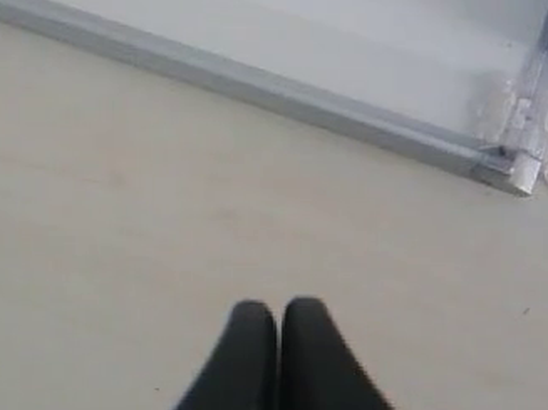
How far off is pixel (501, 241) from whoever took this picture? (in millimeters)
330
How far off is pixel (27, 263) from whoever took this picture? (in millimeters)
346
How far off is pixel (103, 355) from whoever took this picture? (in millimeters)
340
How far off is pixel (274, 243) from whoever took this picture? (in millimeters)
340
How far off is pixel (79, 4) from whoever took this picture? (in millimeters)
350
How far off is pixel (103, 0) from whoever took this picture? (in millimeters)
350
